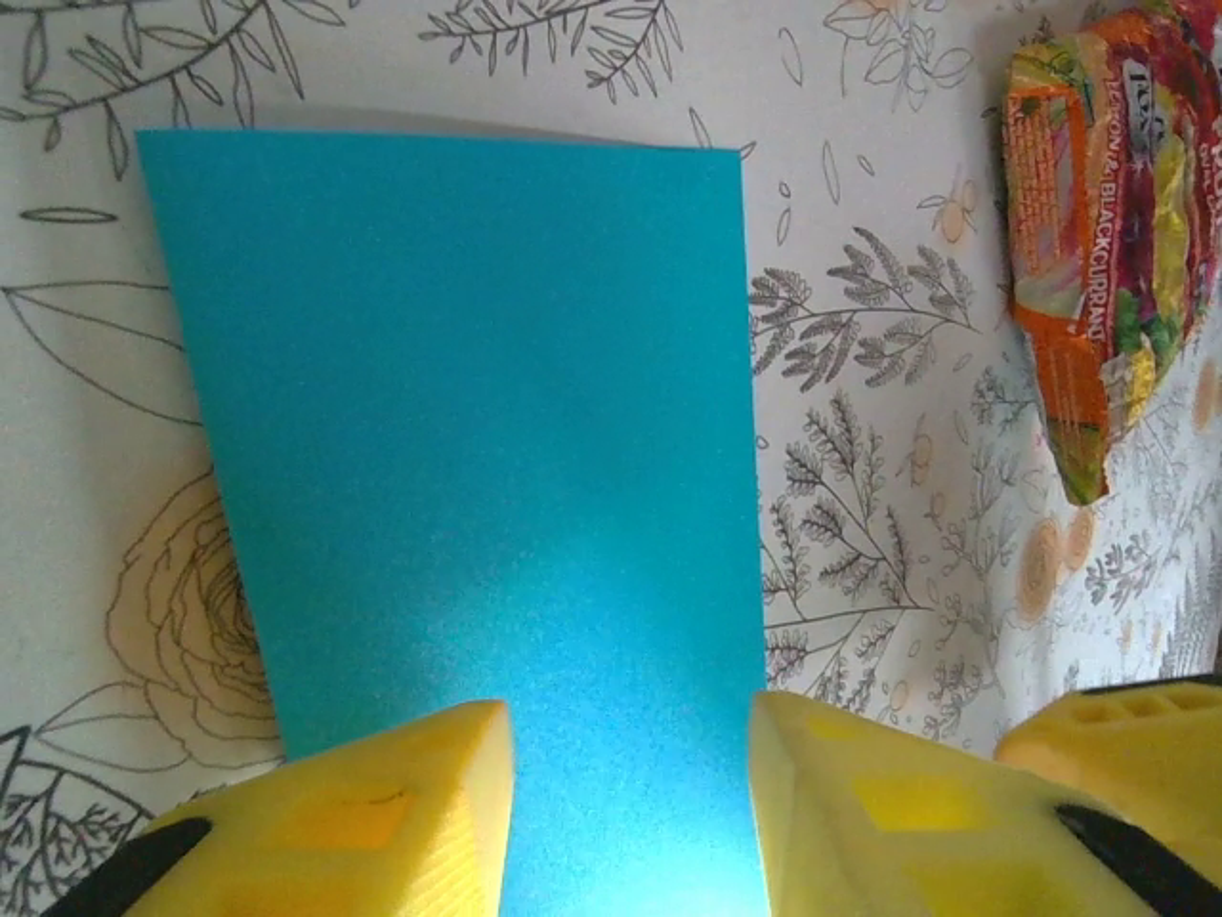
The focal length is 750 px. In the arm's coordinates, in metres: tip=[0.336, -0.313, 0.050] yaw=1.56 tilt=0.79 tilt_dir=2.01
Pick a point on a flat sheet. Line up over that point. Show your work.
Flat sheet: at (468, 440)
Going straight down, the gripper lands at: (505, 665)
Gap right in the picture ≈ -0.005 m
Gap up in the picture ≈ 0.036 m
Picture right, in the arm's axes = (cos(yaw), sin(yaw)) = (cos(1.56), sin(1.56)) = (0.011, 1.000)
Picture up, in the arm's axes = (-sin(yaw), cos(yaw)) = (-1.000, 0.011)
Move = gap right × picture right + gap up × picture up = -0.005 × (0.011, 1.000) + 0.036 × (-1.000, 0.011) = (-0.036, -0.005) m
Target = tip + move = (0.336, -0.313) + (-0.036, -0.005) = (0.300, -0.318) m
Length of the move = √((-0.036)² + (-0.005)²) = 0.036 m
Lined up already (within 0.02 m)? 0.036 ≥ 0.02, so no
